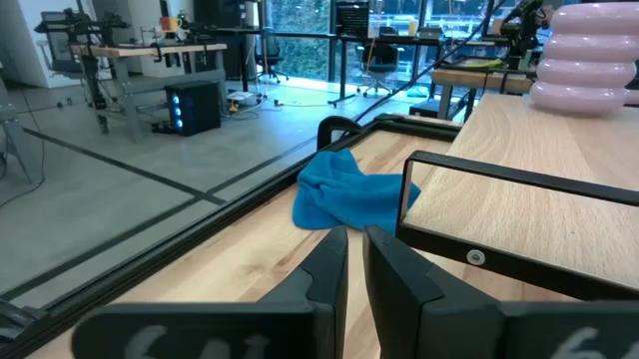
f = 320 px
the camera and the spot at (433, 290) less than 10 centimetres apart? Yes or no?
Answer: Yes
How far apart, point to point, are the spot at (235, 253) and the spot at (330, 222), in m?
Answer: 0.123 metres
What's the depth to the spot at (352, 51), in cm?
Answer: 485.7 centimetres
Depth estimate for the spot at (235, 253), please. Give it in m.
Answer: 0.356 metres
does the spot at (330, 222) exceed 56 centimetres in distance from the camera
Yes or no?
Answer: No
